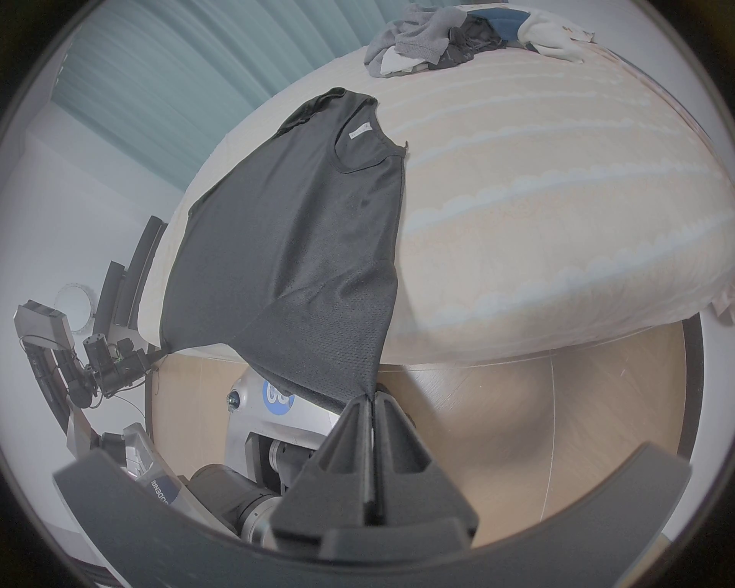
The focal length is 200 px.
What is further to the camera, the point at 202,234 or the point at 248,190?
the point at 202,234

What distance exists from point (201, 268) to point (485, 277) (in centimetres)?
40.6

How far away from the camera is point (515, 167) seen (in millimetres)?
121

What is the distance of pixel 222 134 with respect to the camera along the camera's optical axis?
3.970 ft

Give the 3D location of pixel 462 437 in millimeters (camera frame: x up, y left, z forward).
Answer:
(-356, -237, 398)

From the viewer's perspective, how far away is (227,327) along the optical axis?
0.212m

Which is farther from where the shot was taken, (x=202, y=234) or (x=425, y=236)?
(x=202, y=234)

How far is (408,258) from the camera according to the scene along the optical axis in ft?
0.462

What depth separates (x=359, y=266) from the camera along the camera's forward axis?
14.7cm

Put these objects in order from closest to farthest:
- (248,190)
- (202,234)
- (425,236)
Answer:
1. (425,236)
2. (248,190)
3. (202,234)

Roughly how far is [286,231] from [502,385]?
1.812 feet

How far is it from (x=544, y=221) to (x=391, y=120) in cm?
23.0

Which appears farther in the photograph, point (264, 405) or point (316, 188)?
point (264, 405)

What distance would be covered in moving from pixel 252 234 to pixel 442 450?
61.5cm

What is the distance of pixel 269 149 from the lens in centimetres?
32.3

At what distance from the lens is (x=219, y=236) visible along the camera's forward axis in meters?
0.286

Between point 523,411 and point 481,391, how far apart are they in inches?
5.59

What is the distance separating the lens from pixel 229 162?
502 millimetres

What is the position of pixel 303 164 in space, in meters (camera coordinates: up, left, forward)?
(0.181, 0.088, 0.238)

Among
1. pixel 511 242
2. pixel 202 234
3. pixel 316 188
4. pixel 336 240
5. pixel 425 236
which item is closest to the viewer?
pixel 511 242

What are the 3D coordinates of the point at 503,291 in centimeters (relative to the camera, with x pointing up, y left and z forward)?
(0.2, -8.9, 11.3)

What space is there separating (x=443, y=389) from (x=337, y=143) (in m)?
0.557

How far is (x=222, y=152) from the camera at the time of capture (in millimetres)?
688
